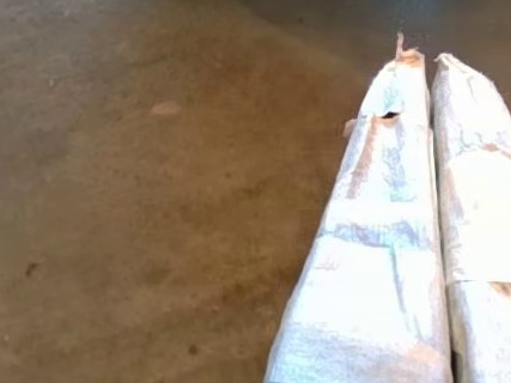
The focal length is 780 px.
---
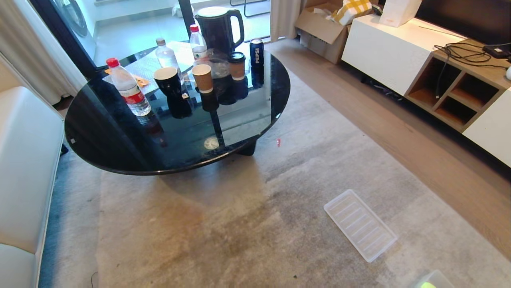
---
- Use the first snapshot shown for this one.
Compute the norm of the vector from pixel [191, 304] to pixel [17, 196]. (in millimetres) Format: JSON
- {"result_mm": 208}
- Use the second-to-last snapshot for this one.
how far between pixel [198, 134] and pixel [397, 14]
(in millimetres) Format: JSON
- {"result_mm": 267}
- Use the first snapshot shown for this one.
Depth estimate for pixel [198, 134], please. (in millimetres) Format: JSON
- {"result_mm": 810}
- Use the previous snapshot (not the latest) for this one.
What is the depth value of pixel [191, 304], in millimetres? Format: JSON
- {"result_mm": 737}
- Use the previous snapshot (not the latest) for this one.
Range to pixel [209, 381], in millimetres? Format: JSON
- {"result_mm": 708}
